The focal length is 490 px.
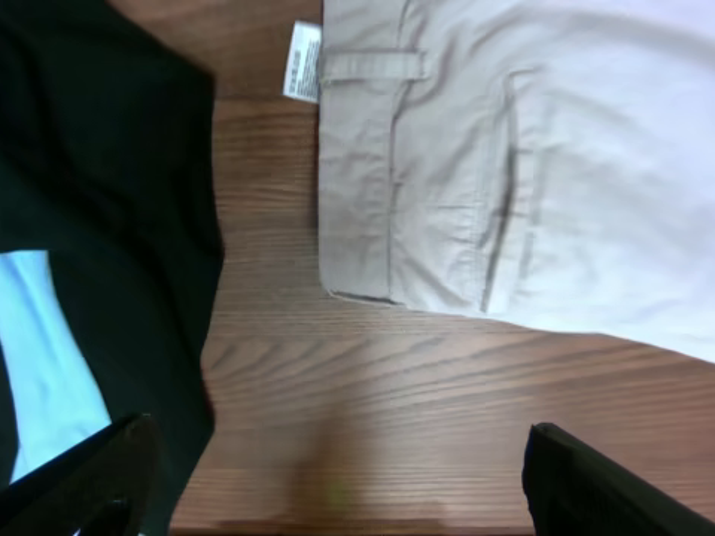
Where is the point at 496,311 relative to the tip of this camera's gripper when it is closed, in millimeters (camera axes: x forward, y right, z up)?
(175, 80, 10)

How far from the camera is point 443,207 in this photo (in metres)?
0.26

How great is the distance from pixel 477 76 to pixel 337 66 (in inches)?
2.85

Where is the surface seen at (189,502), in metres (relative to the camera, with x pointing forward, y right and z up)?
(0.411, -0.145, -0.203)

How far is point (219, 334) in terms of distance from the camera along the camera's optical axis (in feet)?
1.09

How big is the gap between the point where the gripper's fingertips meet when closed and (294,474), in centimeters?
32.8

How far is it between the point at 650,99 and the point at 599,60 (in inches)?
1.20

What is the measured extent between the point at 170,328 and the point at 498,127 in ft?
0.77

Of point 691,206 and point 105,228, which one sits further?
point 105,228

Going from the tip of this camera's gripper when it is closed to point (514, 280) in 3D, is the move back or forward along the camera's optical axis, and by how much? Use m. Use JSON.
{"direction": "forward", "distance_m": 0.164}

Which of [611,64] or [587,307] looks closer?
[611,64]

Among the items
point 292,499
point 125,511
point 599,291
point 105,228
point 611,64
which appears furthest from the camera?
point 292,499

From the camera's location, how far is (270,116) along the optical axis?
0.879ft

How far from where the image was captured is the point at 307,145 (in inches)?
10.90

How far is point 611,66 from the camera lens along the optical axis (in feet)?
0.76

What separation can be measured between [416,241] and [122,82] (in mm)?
177

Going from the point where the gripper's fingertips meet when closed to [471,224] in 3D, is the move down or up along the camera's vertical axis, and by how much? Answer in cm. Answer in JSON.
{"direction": "up", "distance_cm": 5.7}

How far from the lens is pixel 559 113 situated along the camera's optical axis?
0.24 metres

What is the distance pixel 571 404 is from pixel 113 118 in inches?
13.72

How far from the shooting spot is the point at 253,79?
25.9 centimetres

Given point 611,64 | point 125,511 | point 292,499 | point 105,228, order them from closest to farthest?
point 125,511
point 611,64
point 105,228
point 292,499

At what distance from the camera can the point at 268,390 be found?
0.35 m

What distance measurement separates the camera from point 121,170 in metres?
0.27

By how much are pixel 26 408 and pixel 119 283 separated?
0.14 metres

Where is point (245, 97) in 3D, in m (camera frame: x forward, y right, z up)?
(0.263, -0.062, 0.093)

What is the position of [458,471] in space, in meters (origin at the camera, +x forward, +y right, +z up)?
(0.382, 0.079, -0.161)

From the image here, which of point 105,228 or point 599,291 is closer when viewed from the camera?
point 599,291
